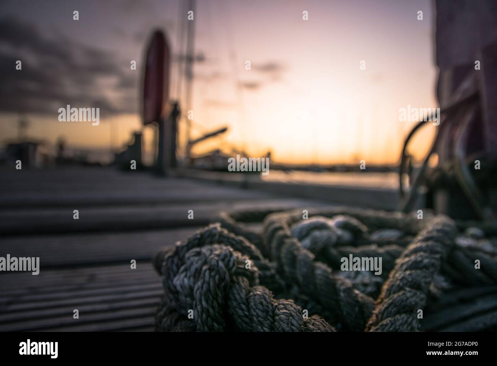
Comparing the spot at pixel (311,278) and the thick braided rope seen at (222,289), the more distant object is the spot at pixel (311,278).
The scene depth at the spot at pixel (378,268) is 50.2 cm.
The camera is separated from the spot at pixel (188,300) by 37.5 cm.
